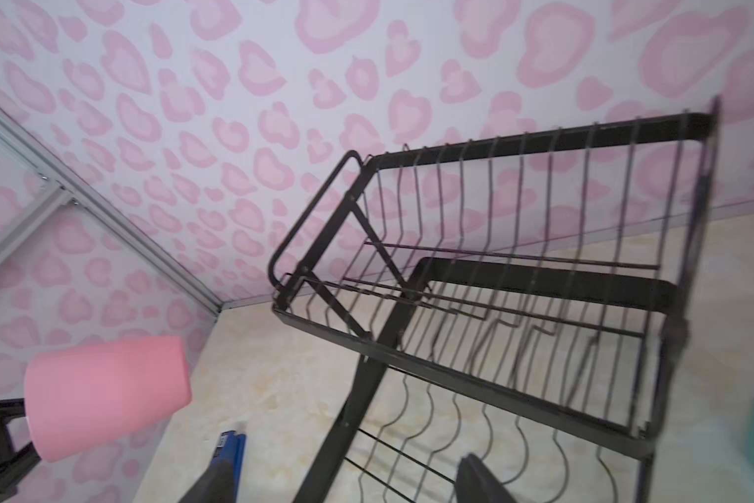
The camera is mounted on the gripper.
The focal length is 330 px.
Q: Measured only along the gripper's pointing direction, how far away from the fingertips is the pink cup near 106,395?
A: 12.6 centimetres
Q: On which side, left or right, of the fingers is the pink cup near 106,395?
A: Left
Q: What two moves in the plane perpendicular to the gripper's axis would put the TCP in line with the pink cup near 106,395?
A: Left by 17.1 centimetres; down by 8.9 centimetres
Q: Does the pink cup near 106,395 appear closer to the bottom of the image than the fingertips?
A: No
